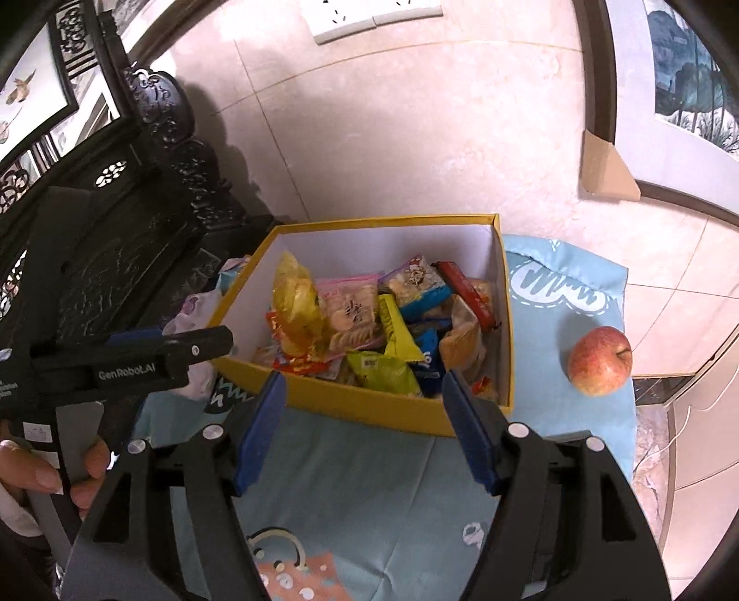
When pixel <336, 458> and pixel <486, 294> are compared by camera distance, the farther is pixel <486, 294>.
The depth of pixel <192, 143> is 0.339 meters.
Of the pair pixel <237, 315> and pixel <394, 339>, the one farther out is pixel <237, 315>.
The camera is separated from pixel <555, 146> by 0.283 meters.
